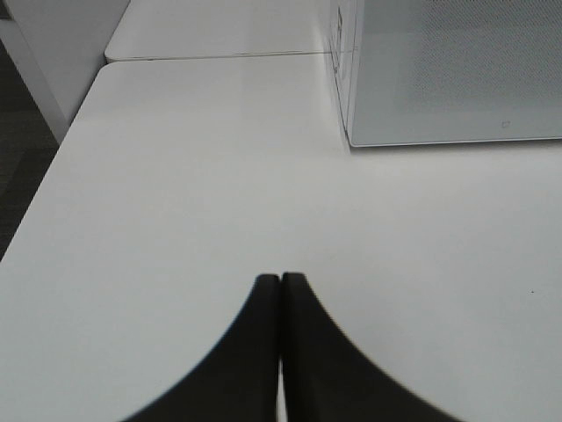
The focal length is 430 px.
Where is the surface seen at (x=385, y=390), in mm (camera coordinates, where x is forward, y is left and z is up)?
(66, -16, -30)

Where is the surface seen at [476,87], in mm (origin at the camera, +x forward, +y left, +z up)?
(455, -205, 109)

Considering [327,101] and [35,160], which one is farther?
[35,160]

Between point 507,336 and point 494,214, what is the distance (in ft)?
0.45

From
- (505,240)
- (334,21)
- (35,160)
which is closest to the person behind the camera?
(505,240)

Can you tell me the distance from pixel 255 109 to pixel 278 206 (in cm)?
18.0

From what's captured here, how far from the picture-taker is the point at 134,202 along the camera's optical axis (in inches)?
19.50

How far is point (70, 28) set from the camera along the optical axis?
2.002 ft

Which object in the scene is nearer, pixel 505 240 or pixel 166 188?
pixel 505 240

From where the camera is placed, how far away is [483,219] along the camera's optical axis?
0.46 m

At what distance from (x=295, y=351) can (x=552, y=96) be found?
49.5cm

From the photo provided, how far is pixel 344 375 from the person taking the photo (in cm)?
7.1

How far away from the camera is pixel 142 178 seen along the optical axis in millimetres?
521

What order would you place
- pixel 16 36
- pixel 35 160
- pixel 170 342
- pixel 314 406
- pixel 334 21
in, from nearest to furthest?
pixel 314 406
pixel 170 342
pixel 16 36
pixel 334 21
pixel 35 160

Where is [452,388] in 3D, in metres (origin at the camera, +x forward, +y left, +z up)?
(0.345, -0.137, -0.155)

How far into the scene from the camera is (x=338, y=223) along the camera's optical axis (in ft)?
1.51

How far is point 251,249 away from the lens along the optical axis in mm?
444

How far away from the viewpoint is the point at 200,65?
68.5 centimetres

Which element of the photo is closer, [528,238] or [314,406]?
[314,406]

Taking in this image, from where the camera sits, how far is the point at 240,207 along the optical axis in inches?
19.00

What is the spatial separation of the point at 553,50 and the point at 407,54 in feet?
0.46

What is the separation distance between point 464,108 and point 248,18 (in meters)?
0.45

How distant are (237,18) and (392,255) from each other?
0.55m
